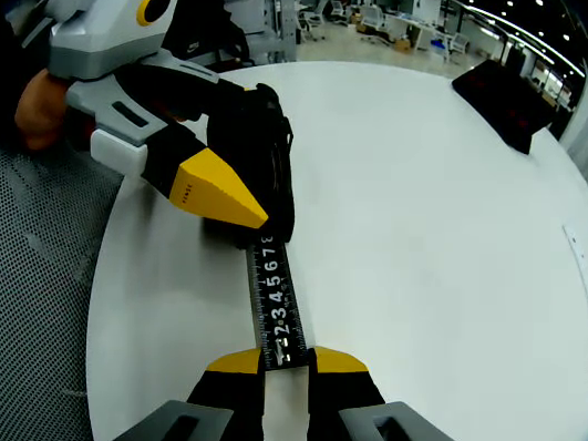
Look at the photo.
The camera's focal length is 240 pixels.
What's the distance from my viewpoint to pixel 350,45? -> 264 cm.
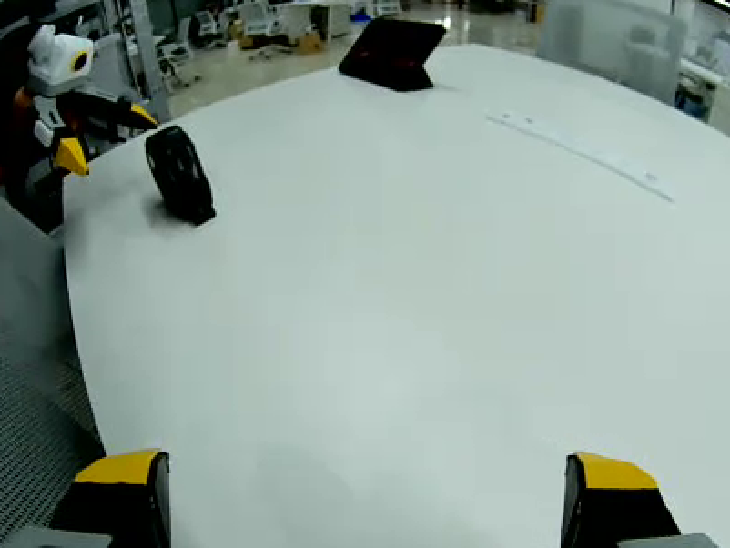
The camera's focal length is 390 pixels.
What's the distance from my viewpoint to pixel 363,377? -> 23 cm.
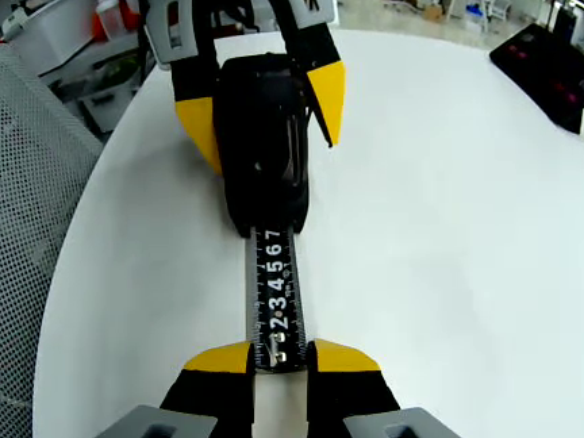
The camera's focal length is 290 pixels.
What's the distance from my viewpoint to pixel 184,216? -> 18 cm.
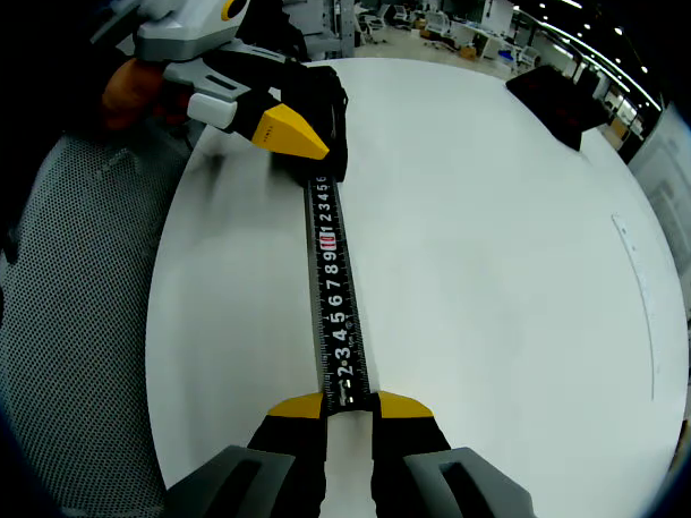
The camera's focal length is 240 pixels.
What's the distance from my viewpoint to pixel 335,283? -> 13 cm.
